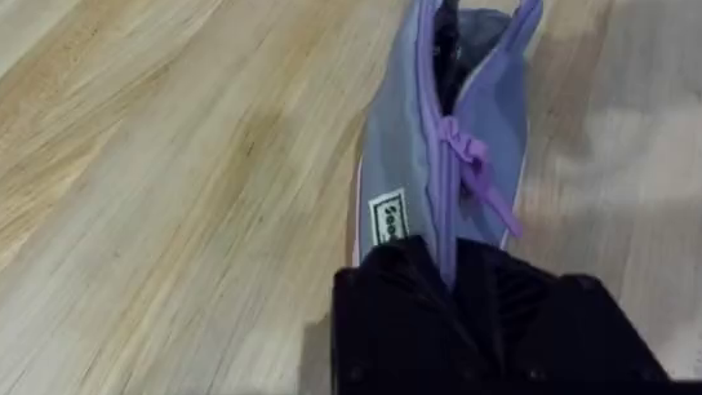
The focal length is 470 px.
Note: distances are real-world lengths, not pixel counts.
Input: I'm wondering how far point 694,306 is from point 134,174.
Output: approximately 343 mm
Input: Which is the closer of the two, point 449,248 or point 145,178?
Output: point 449,248
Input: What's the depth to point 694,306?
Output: approximately 285 mm
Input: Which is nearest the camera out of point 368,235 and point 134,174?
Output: point 368,235
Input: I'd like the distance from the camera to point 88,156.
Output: approximately 284 mm
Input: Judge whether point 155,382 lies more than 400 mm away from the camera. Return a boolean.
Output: false
